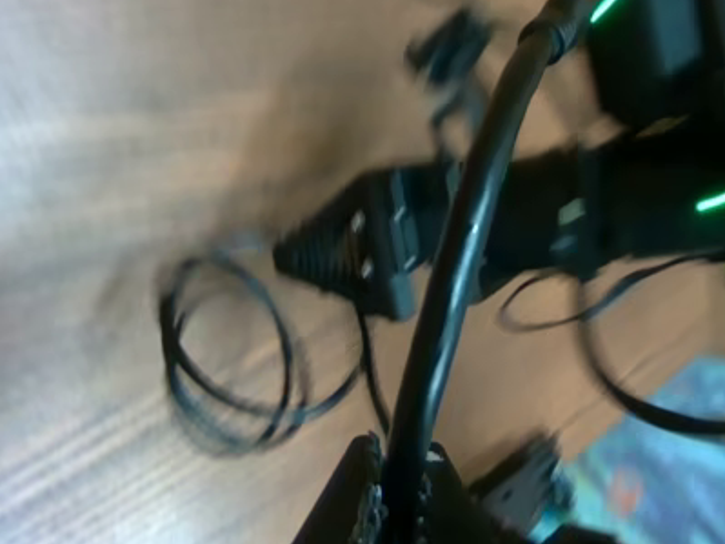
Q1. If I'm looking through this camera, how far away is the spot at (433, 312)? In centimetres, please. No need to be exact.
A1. approx. 9 cm

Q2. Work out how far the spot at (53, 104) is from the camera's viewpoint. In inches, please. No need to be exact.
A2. approx. 13 in

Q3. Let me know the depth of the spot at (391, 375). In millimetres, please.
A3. approx. 482 mm

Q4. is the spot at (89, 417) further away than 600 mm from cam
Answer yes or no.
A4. no

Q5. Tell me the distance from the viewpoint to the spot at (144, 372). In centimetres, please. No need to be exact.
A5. approx. 37 cm

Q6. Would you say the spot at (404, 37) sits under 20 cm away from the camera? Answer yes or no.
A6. no

